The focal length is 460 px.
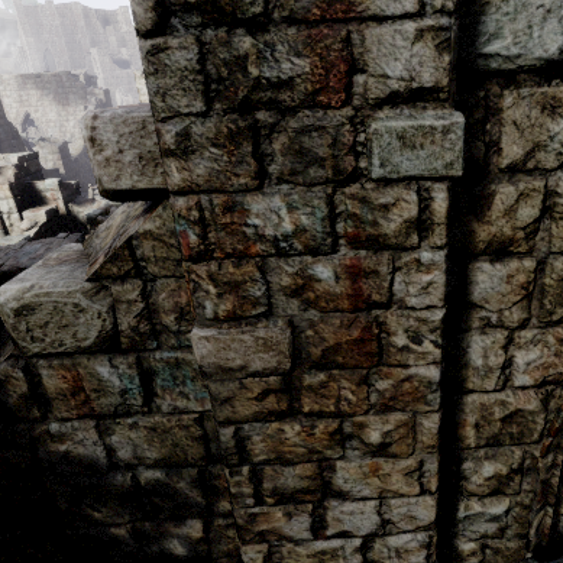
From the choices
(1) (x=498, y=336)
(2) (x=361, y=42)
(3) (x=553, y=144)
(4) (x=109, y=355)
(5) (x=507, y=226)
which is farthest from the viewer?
(4) (x=109, y=355)

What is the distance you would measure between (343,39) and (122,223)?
1874 millimetres

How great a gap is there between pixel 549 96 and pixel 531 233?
2.39 ft

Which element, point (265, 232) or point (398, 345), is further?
point (398, 345)

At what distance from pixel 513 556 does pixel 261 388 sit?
2.68 m

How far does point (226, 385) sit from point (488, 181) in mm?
1792

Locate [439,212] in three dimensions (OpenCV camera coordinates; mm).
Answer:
(745, -327, 2093)

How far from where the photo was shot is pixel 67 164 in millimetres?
31519

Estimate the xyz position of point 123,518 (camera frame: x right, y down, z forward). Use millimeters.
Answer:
(-1112, 1706, 3567)

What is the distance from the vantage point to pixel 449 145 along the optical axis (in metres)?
1.94

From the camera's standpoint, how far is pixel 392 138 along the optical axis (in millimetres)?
1948

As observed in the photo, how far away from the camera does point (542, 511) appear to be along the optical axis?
335cm

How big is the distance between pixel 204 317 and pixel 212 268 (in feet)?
0.91

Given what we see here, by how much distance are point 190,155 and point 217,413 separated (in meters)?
1.42

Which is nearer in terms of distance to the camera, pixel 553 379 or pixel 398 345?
pixel 398 345

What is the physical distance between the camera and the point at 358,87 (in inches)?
74.8

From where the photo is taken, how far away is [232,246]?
7.37 feet

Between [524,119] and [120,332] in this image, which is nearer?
[524,119]

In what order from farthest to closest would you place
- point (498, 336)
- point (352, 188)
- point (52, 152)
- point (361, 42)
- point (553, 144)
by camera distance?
point (52, 152)
point (498, 336)
point (553, 144)
point (352, 188)
point (361, 42)

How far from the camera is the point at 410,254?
219 centimetres

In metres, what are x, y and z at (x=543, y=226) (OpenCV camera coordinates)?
(1.47, -0.31, 2.43)

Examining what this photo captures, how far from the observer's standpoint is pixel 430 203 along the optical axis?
2079mm

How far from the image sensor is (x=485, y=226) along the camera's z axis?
2.45 m
